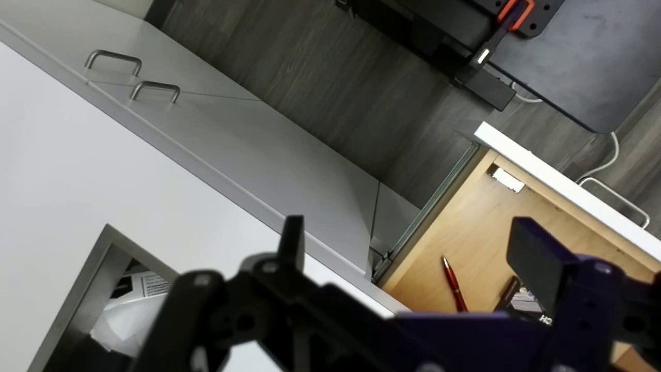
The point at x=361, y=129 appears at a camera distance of 126.6 centimeters.
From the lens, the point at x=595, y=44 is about 49.5 centimeters away.
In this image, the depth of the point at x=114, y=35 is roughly 78.8 centimeters.
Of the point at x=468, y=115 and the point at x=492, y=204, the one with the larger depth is the point at x=468, y=115.
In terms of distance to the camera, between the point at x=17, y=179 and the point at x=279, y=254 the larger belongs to the point at x=17, y=179.
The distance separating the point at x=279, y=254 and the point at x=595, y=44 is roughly 55.7 centimeters.
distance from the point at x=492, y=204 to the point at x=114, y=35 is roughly 80.3 centimeters
